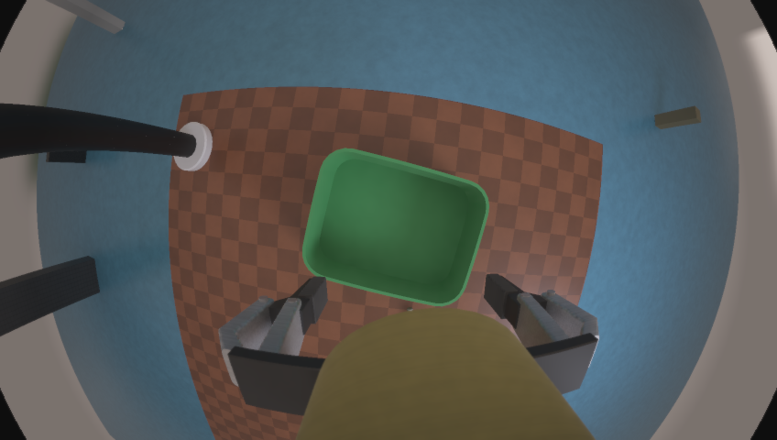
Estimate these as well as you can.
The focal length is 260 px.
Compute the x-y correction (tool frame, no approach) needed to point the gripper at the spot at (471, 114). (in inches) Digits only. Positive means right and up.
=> 4.7, 7.0
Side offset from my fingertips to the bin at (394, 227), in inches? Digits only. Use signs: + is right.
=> -0.1
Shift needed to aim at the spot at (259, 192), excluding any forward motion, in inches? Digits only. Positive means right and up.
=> -8.7, 2.1
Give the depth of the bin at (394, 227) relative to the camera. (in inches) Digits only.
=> 15.7
